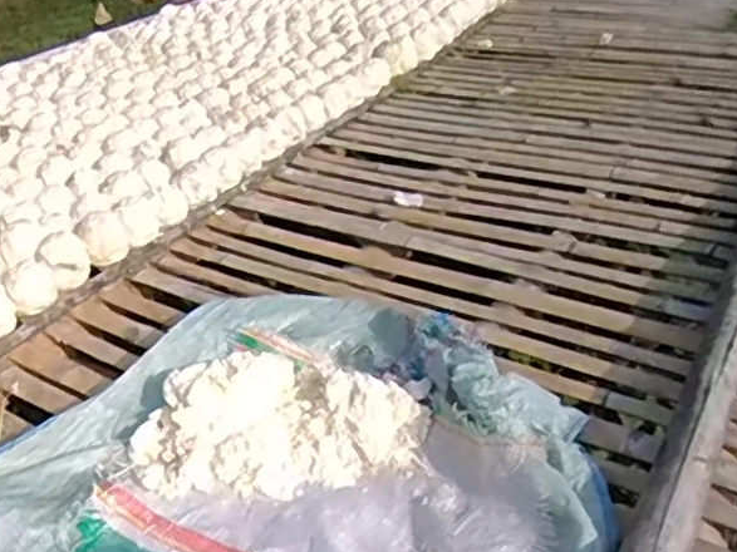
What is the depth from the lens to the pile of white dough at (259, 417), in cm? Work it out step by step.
Edges: (138, 427), (427, 432)
Physical span across the line of sight ≈ 36.4 cm
Span in pixels = √((427 - 138)² + (432 - 427)²) = 289 px
Focal length ≈ 790 px
Distance from the camera = focal length × physical span / span in pixels = 790 × 36.4 / 289 = 99.5 cm
